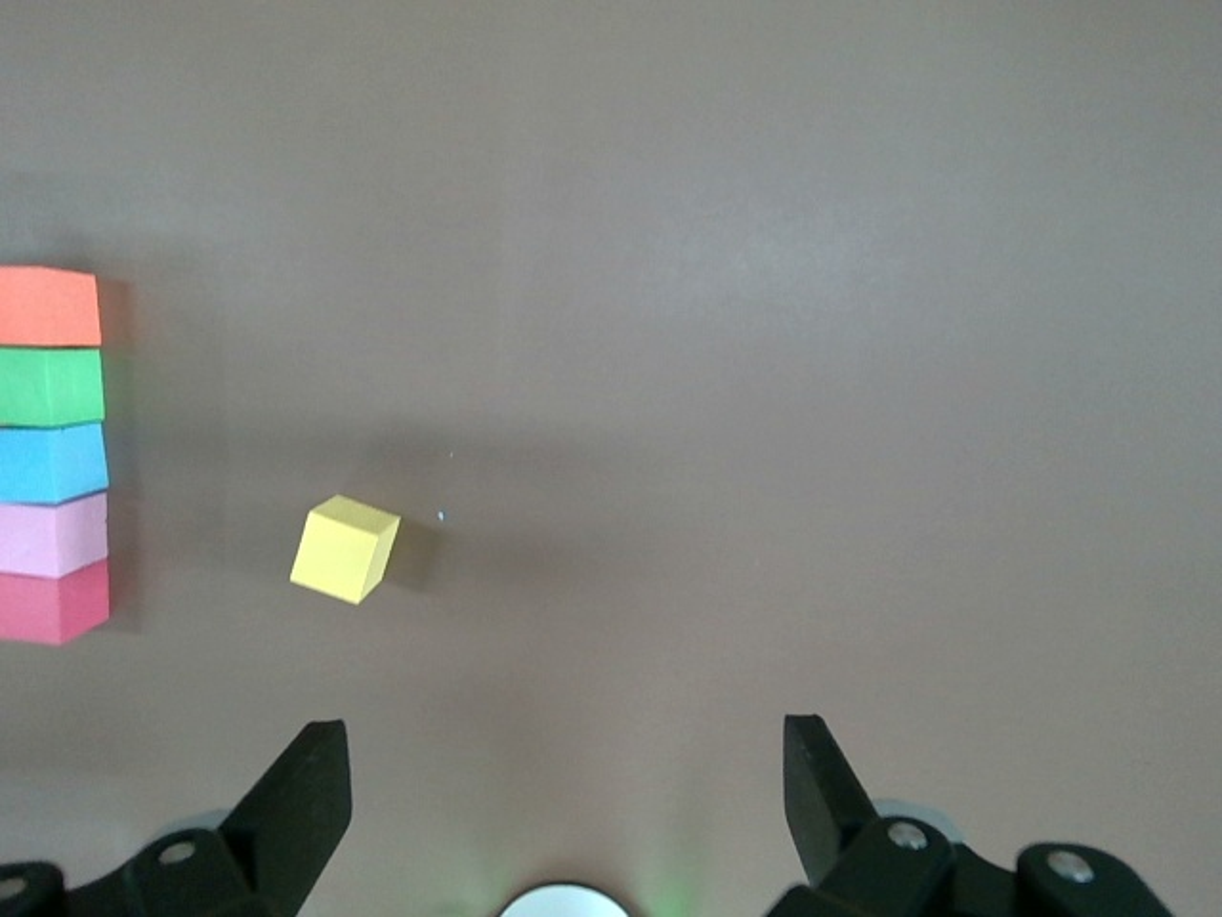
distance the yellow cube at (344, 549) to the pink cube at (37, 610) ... 0.272 metres
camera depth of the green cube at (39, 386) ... 0.583 metres
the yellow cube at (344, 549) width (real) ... 0.070 metres
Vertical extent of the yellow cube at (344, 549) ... 0.062 metres
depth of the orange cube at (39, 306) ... 0.574 metres
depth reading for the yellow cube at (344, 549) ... 0.596 metres
